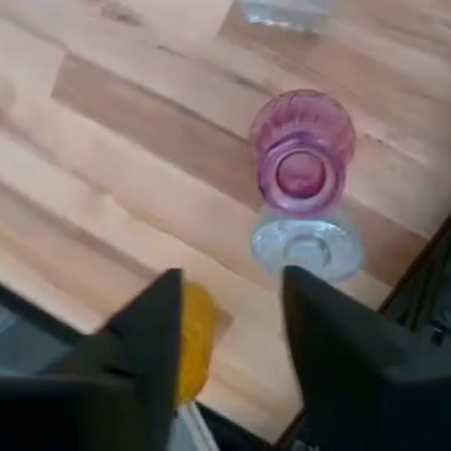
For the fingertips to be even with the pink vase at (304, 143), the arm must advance 0.103 meters.
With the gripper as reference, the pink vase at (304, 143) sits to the right.
